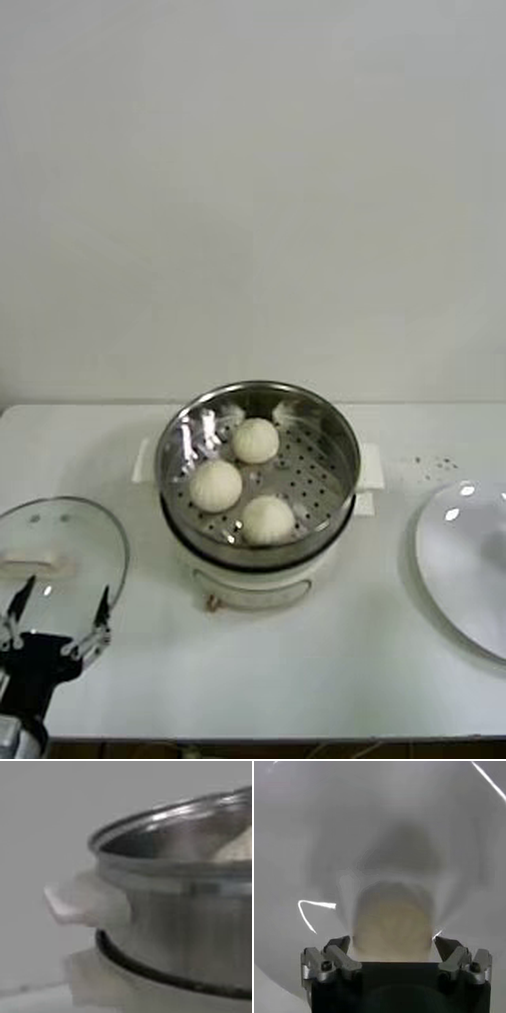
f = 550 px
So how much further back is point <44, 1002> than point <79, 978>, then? My estimate is 0.276m.
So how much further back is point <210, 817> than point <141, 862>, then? My estimate is 0.199m.
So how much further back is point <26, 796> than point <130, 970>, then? My estimate is 0.295m.
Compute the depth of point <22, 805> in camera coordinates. 0.658m.
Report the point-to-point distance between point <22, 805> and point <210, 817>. About 0.234m.
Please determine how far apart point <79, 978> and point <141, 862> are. Looks like 0.112m.
